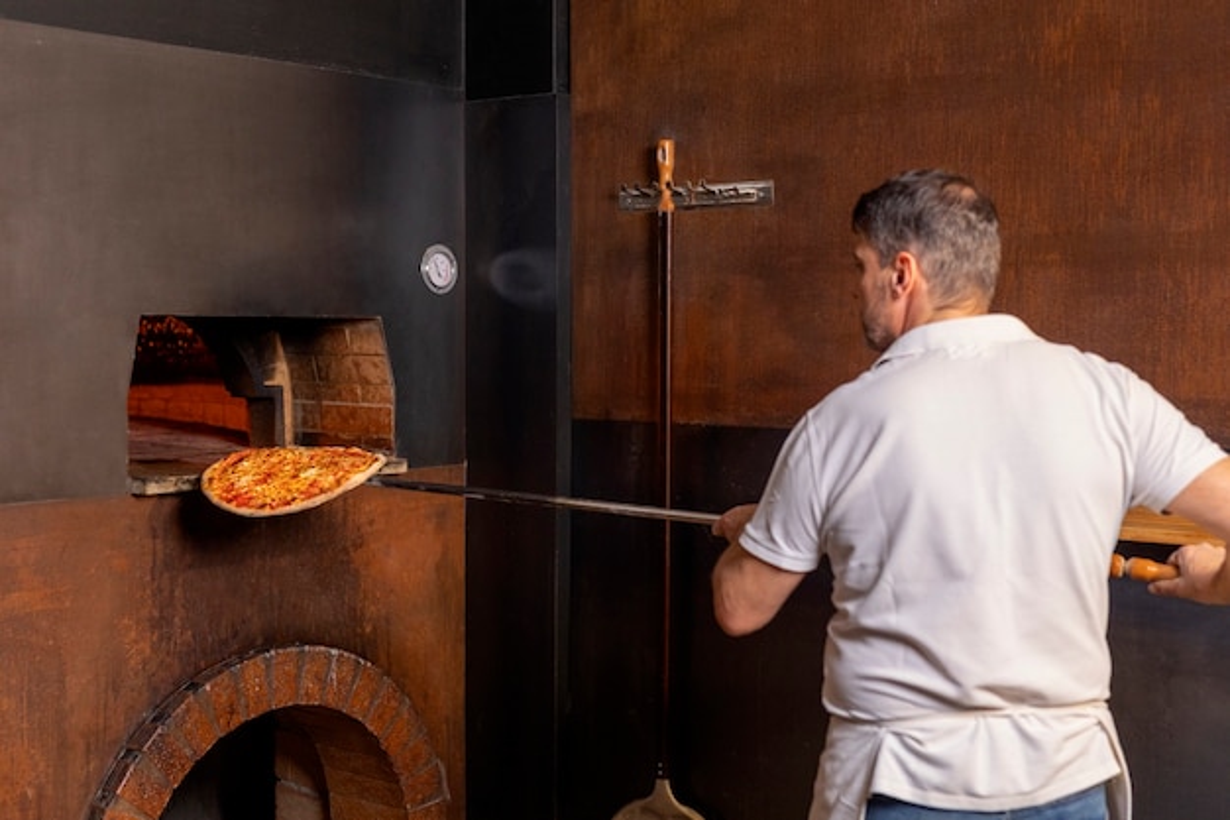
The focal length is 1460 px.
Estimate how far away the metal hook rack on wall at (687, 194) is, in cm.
358.0
